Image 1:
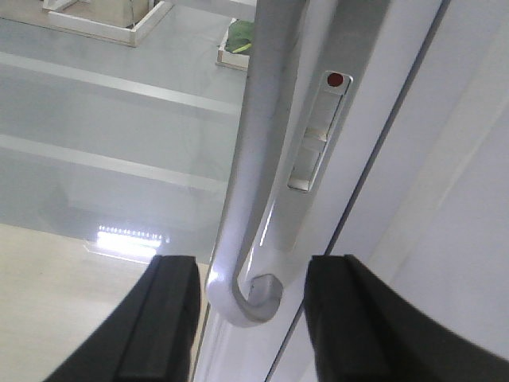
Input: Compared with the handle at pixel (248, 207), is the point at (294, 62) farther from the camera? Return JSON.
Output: {"estimate": false}
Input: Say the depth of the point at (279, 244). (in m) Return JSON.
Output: {"estimate_m": 0.308}
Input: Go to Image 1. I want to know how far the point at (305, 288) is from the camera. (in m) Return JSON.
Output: {"estimate_m": 0.109}
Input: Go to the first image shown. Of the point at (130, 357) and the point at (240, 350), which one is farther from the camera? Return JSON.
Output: {"estimate": "point at (240, 350)"}
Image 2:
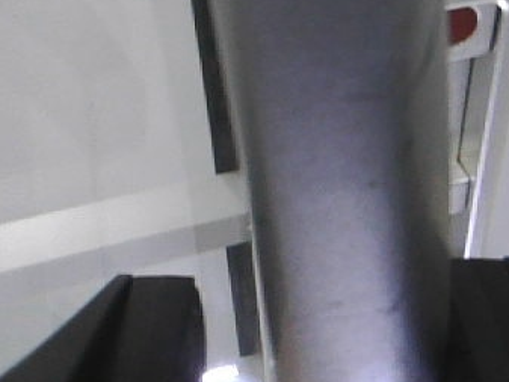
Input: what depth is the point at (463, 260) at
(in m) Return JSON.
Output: {"estimate_m": 0.104}
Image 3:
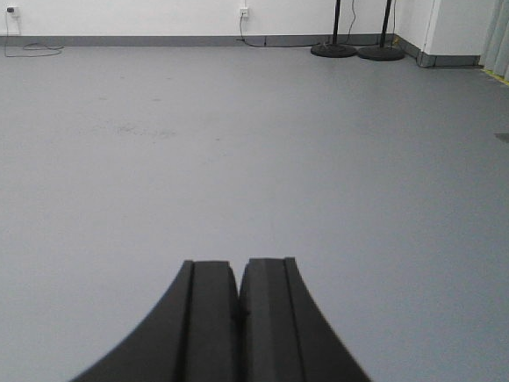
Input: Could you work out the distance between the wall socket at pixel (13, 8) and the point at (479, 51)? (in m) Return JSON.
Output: {"estimate_m": 3.745}
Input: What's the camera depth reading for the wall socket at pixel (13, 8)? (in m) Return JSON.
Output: {"estimate_m": 3.614}
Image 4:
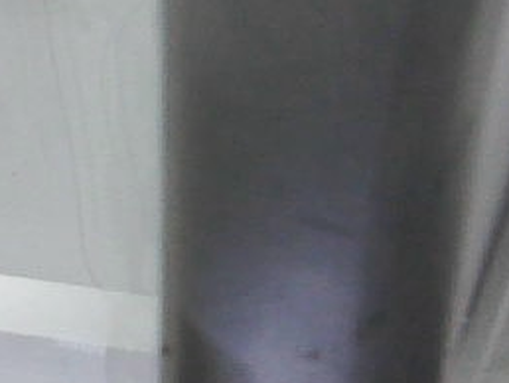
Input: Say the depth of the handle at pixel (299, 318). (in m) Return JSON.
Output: {"estimate_m": 0.069}
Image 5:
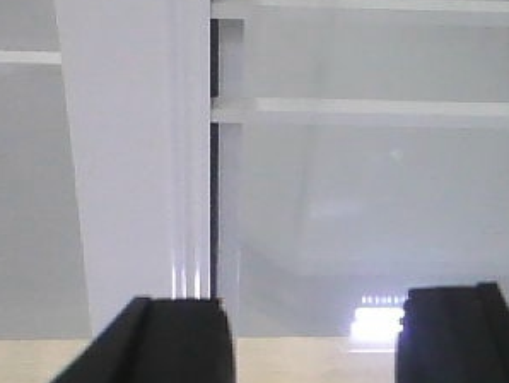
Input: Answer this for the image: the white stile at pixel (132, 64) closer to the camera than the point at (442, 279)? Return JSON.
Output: {"estimate": true}
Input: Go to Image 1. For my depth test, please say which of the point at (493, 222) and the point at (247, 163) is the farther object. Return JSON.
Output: {"estimate": "point at (493, 222)"}
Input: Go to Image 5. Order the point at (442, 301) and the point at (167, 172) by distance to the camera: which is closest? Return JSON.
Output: {"estimate": "point at (442, 301)"}
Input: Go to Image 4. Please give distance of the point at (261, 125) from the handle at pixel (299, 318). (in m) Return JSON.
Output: {"estimate_m": 0.015}
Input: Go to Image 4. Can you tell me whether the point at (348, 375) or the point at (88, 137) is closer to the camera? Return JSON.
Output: {"estimate": "point at (348, 375)"}
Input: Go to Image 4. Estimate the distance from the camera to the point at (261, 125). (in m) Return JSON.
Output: {"estimate_m": 0.062}
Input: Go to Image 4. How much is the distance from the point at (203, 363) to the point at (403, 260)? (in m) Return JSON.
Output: {"estimate_m": 0.018}
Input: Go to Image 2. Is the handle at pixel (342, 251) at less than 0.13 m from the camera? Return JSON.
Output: {"estimate": true}
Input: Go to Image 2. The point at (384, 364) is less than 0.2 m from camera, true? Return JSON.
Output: {"estimate": true}
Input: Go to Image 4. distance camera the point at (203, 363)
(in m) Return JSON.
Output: {"estimate_m": 0.075}
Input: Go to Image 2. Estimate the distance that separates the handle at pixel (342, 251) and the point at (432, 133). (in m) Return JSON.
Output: {"estimate_m": 0.018}
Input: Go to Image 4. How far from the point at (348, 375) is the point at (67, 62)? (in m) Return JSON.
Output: {"estimate_m": 0.155}
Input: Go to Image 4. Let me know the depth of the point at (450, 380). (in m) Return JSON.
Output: {"estimate_m": 0.216}
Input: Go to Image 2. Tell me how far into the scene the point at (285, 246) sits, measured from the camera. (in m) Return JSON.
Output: {"estimate_m": 0.092}
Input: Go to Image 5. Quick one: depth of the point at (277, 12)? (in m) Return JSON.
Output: {"estimate_m": 0.431}
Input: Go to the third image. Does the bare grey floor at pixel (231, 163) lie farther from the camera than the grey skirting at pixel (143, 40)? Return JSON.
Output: {"estimate": false}
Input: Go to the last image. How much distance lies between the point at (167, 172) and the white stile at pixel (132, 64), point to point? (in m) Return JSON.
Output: {"estimate_m": 0.070}
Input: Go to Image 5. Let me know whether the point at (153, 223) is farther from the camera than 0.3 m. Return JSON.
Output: {"estimate": true}
